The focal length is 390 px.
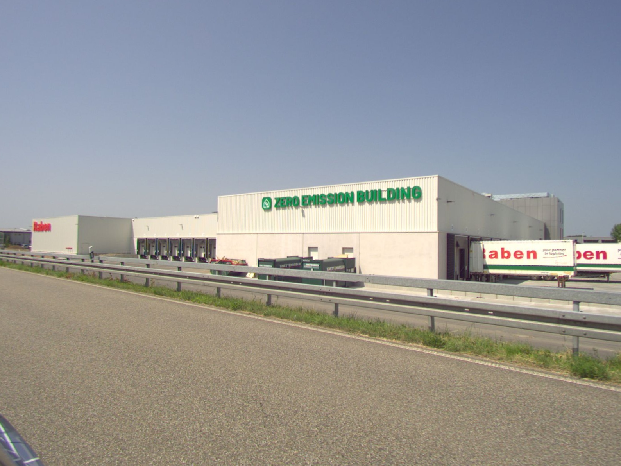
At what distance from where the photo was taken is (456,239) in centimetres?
2948

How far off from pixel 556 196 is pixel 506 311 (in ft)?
223

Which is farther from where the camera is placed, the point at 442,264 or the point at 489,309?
the point at 442,264

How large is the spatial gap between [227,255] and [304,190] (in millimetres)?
12123

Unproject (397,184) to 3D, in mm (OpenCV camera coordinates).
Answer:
(6810, -3694, 30640)

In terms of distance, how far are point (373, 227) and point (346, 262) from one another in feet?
11.9

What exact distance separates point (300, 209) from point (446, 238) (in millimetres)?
13395

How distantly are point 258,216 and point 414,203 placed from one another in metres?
16.6

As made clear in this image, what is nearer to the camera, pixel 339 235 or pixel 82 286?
pixel 82 286

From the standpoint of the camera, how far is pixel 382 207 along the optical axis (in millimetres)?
31370

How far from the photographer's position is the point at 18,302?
9413 millimetres

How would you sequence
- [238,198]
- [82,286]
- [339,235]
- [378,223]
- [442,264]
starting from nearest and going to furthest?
1. [82,286]
2. [442,264]
3. [378,223]
4. [339,235]
5. [238,198]

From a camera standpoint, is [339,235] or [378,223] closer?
[378,223]

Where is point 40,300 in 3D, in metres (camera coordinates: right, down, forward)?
(-6.81, 1.66, 9.81)

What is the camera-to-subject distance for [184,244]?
2908 inches

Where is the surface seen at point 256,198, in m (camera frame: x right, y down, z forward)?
(-5.57, -3.49, 40.04)

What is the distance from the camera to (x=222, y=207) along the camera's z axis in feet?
142

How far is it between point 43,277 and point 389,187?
2350cm

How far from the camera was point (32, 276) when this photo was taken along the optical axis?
54.2ft

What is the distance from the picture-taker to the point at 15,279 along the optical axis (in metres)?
15.4

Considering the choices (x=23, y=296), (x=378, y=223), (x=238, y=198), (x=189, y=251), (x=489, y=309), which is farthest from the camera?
(x=189, y=251)

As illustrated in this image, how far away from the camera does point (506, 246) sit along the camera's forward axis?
3135 centimetres

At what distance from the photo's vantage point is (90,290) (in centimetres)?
1178
